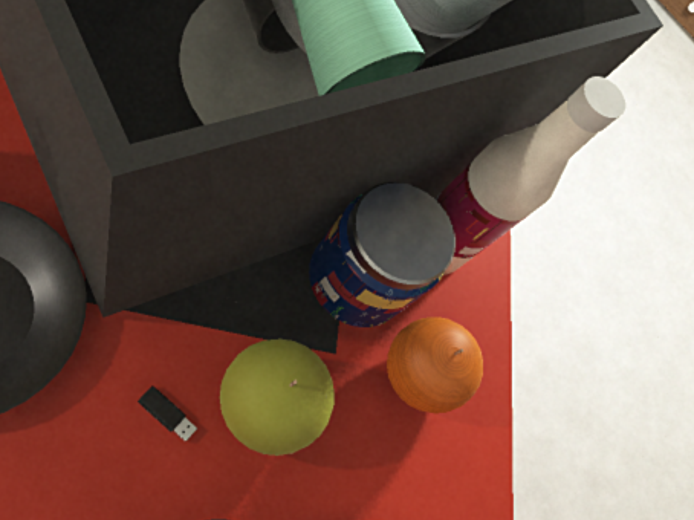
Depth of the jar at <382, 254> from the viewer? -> About 19 inches.
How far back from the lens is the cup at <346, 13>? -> About 16 inches.
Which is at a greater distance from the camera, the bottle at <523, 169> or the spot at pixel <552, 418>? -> The spot at pixel <552, 418>.
